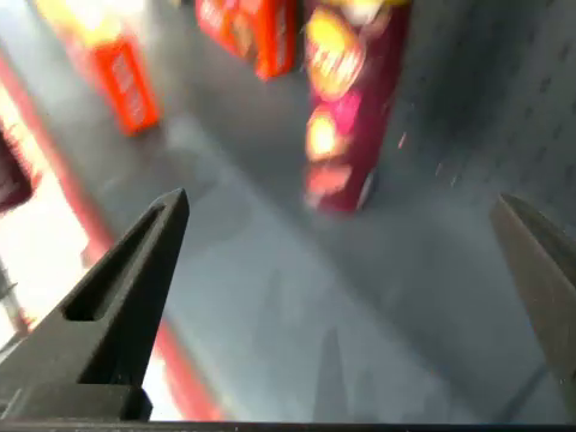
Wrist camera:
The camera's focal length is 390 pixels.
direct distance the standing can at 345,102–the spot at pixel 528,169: 163 mm
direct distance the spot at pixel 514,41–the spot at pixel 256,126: 273 mm
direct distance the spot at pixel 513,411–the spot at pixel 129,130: 446 mm
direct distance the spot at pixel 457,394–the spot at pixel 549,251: 238 mm
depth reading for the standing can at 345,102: 268 mm
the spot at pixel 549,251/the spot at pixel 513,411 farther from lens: the spot at pixel 513,411
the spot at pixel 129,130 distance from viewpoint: 439 mm
